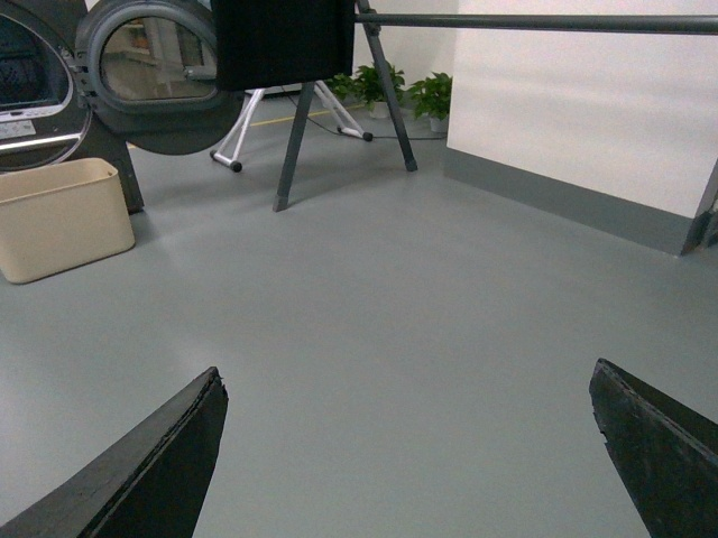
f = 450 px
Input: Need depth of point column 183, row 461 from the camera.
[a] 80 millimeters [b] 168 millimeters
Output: [a]
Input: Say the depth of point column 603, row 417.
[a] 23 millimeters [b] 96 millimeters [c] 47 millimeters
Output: [b]
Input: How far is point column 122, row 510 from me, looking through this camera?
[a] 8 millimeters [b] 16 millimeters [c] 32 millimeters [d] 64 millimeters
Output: [d]
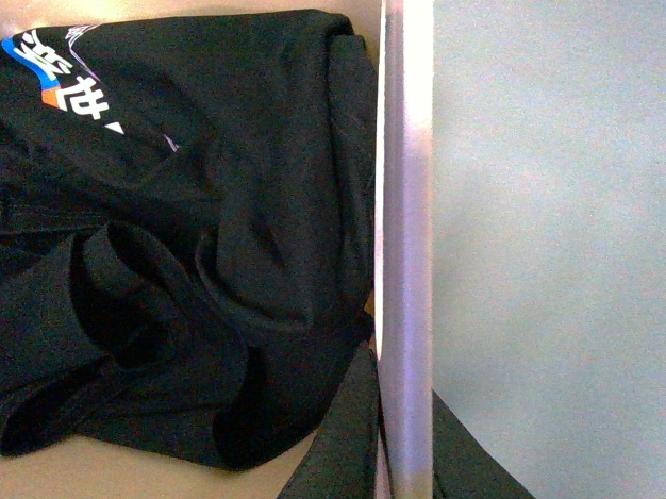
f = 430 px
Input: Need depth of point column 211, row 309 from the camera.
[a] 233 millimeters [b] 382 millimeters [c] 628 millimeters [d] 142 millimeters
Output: [a]
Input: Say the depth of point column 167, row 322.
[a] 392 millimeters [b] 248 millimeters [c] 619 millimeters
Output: [b]
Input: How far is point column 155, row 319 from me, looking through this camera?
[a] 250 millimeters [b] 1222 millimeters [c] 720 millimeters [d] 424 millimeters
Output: [a]
